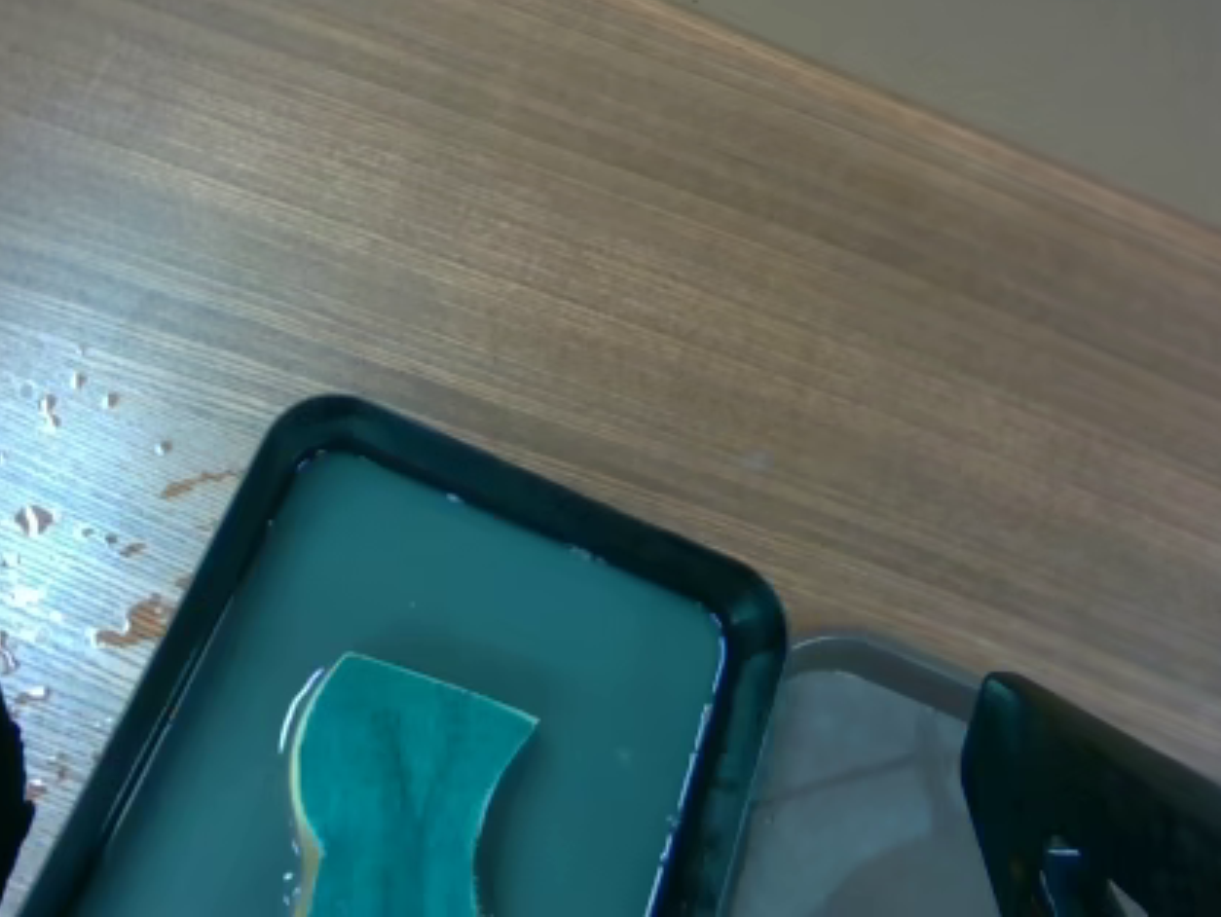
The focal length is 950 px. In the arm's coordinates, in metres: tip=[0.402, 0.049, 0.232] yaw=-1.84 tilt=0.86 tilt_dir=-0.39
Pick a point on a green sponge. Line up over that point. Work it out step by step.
Green sponge: pixel (407, 743)
Going straight down, the gripper lands at: (391, 771)
Gap right in the image ~ 0.005 m
Gap up in the image ~ 0.008 m
Image right, in the arm's axes = (cos(yaw), sin(yaw)) = (cos(-1.84), sin(-1.84)) = (-0.266, -0.964)
Image up, in the arm's axes = (-sin(yaw), cos(yaw)) = (0.964, -0.266)
Move = gap right * image right + gap up * image up = 0.005 * (-0.266, -0.964) + 0.008 * (0.964, -0.266) = (0.006, -0.007) m
Target = tip + move = (0.402, 0.049) + (0.006, -0.007) = (0.408, 0.042) m
Length of the move = sqrt(0.006**2 + (-0.007)**2) = 0.009 m
Lined up before the move (within 0.02 m)? 0.009 < 0.02, so yes
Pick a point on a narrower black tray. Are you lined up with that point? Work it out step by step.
Narrower black tray: pixel (328, 424)
Going straight down, the gripper lands at: (391, 771)
Gap right in the image ~ -0.027 m
Gap up in the image ~ 0.117 m
Image right, in the arm's axes = (cos(yaw), sin(yaw)) = (cos(-1.84), sin(-1.84)) = (-0.266, -0.964)
Image up, in the arm's axes = (-sin(yaw), cos(yaw)) = (0.964, -0.266)
Move = gap right * image right + gap up * image up = -0.027 * (-0.266, -0.964) + 0.117 * (0.964, -0.266) = (0.120, -0.005) m
Target = tip + move = (0.402, 0.049) + (0.120, -0.005) = (0.522, 0.044) m
Length of the move = sqrt(0.120**2 + (-0.005)**2) = 0.120 m
Lined up (within 0.02 m)? 0.120 >= 0.02, so no
